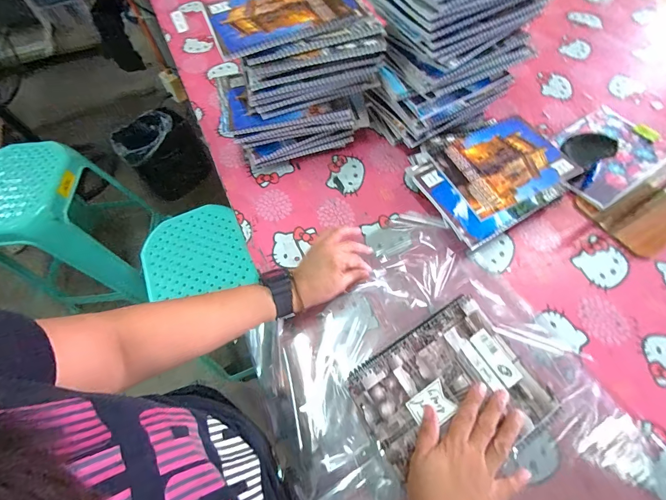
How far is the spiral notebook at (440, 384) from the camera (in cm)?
37.9
